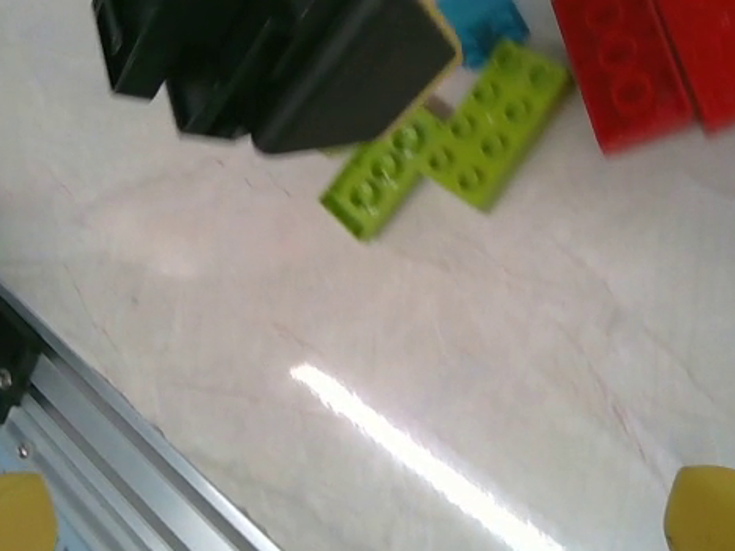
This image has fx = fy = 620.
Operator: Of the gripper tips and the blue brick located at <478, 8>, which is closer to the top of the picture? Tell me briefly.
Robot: The blue brick located at <478, 8> is closer to the top edge than the gripper tips.
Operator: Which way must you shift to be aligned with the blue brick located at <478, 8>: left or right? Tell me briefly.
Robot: Should be right.
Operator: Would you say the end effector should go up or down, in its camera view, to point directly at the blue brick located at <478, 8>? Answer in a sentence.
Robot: Camera frame says up.
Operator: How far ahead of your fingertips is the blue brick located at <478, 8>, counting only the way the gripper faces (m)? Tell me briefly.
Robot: 0.194 m or so.
